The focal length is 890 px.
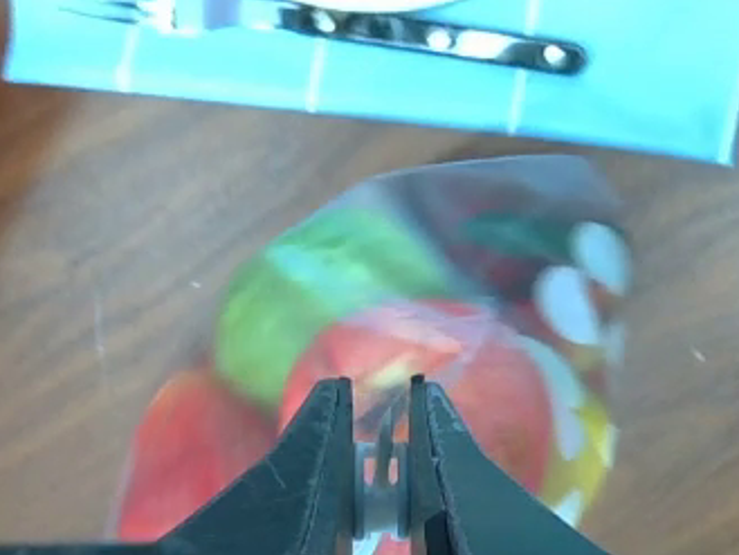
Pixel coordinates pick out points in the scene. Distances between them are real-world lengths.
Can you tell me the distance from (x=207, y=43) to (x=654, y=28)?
18.1 cm

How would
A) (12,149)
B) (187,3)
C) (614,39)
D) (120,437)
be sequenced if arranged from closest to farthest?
(614,39) < (187,3) < (12,149) < (120,437)

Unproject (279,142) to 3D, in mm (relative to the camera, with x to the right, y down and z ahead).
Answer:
(-39, -58, 386)

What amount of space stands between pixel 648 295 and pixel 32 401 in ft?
0.99

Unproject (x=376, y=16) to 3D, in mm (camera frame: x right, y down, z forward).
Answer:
(3, -103, 353)

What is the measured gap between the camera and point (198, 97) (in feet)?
1.25

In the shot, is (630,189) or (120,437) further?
(120,437)

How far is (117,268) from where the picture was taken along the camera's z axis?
419 millimetres

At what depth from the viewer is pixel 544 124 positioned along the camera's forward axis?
1.165 ft

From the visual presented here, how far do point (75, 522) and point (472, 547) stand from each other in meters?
0.43

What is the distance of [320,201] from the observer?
15.33 inches

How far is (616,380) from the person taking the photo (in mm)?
382

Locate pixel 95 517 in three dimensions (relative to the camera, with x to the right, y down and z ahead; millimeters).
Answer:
(-143, 125, 460)

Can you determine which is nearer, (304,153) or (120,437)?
(304,153)

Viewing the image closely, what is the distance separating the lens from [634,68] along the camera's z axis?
342 mm

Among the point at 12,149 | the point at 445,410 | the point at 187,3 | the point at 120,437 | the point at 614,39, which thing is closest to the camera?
the point at 445,410

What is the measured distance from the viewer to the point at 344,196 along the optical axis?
0.38 m

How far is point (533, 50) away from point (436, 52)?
0.125ft

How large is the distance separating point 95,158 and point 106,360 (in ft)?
0.32

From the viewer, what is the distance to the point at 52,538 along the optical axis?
0.47m

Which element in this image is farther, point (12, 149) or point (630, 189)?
point (12, 149)

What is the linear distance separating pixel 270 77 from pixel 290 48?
0.01 m

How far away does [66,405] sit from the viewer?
1.460ft
